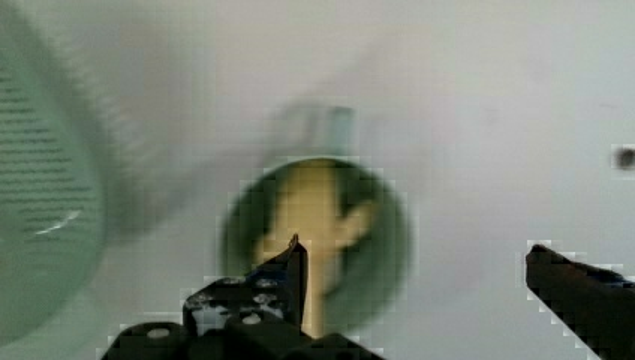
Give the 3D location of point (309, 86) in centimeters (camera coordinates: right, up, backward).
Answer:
(-1.1, 6.5, -34.1)

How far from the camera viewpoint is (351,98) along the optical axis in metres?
0.339

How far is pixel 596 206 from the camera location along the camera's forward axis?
1.056 ft

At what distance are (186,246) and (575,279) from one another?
0.888ft

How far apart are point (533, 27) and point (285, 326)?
32.4cm

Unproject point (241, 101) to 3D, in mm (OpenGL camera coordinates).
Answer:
(-62, 55, -347)

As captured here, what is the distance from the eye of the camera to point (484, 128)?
0.334m

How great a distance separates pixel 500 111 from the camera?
335 millimetres

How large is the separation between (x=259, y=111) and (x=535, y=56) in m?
0.206

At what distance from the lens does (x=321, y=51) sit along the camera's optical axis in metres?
0.341

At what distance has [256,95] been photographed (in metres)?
0.345

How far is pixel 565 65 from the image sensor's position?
337mm

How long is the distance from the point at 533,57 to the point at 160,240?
30.6 cm

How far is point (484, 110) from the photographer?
0.335 m

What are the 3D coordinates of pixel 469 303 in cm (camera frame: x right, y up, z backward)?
(10.0, -8.9, -31.9)

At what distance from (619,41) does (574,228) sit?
0.462 feet

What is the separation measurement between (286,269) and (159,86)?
262mm

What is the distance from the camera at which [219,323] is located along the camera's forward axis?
0.106 m
